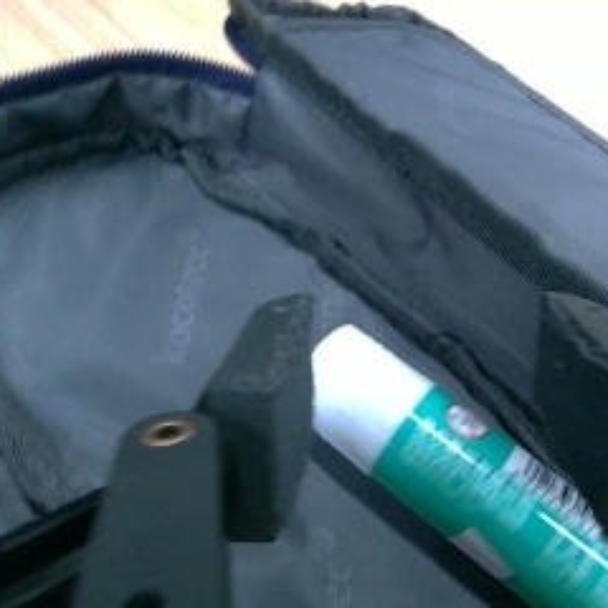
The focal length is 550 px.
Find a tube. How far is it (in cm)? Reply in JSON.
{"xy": [480, 472], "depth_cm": 11.4}
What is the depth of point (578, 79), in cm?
23.4
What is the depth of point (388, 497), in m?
0.13
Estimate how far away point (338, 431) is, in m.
0.12
